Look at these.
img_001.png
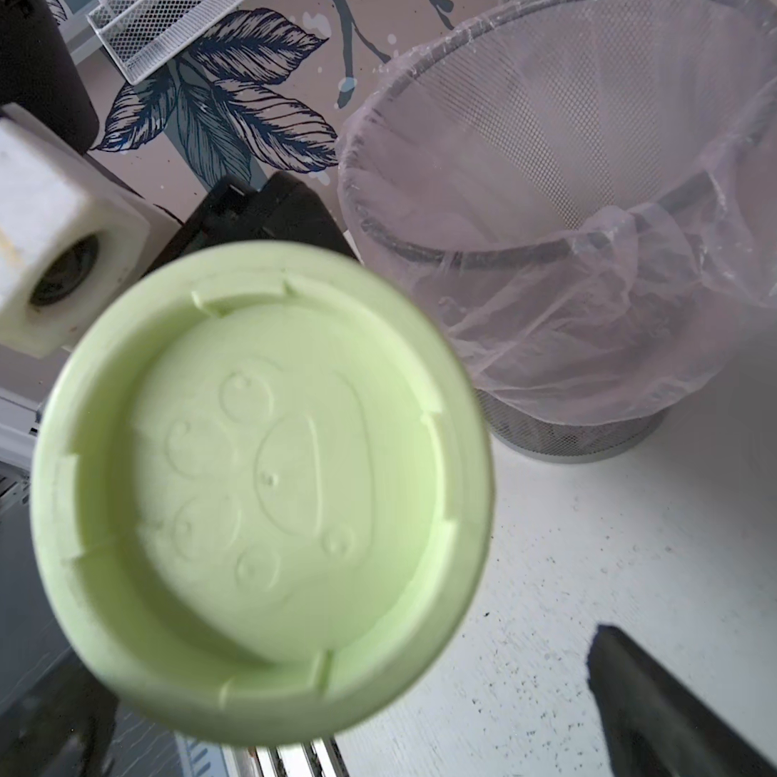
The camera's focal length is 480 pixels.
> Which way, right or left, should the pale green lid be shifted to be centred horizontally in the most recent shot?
right
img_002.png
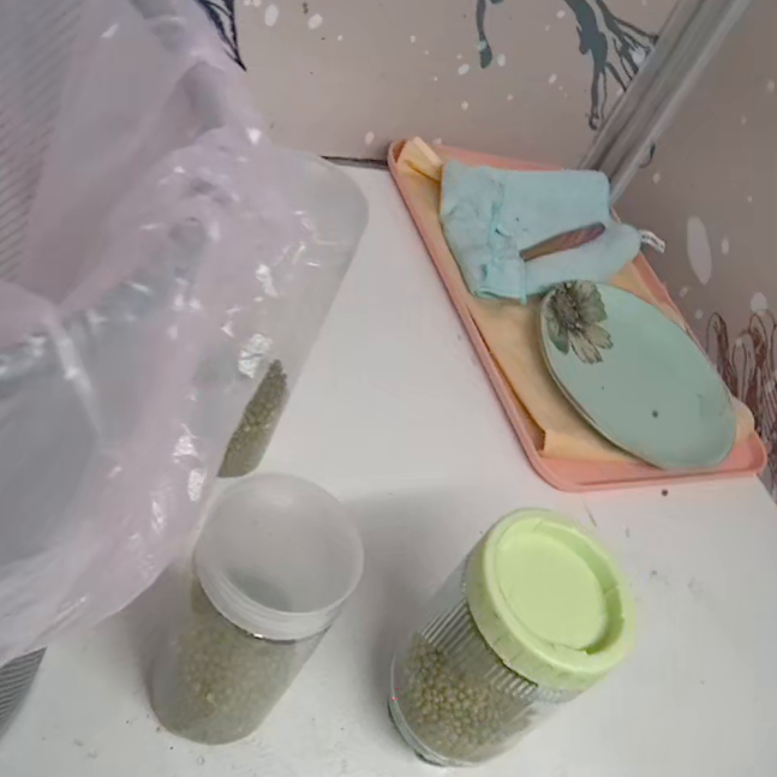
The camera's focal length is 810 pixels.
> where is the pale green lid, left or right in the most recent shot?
right
